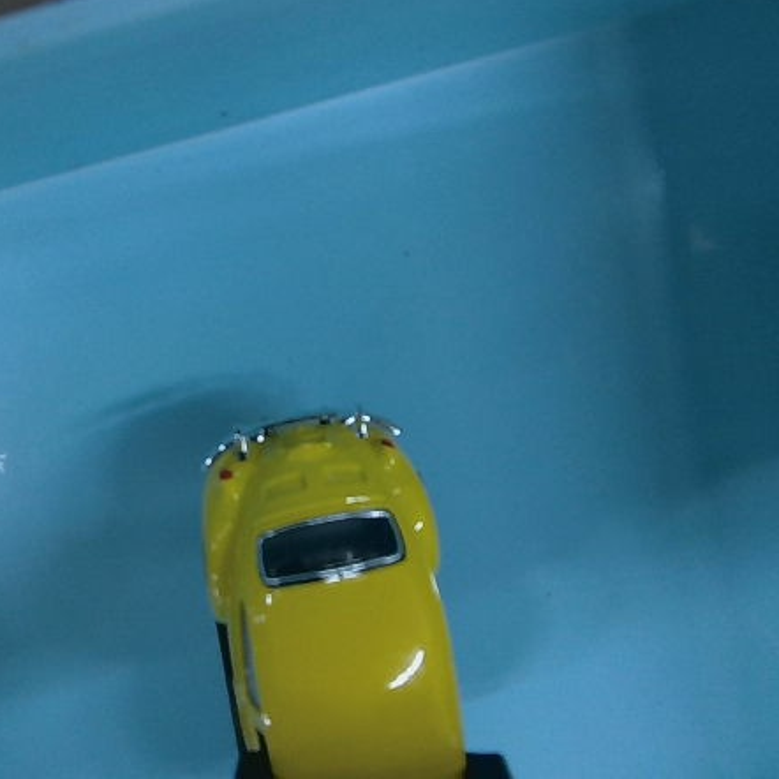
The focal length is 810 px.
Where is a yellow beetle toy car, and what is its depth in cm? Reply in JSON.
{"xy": [321, 527], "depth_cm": 13.2}
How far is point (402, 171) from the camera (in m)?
0.197
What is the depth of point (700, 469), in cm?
21.3
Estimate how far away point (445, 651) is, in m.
0.127
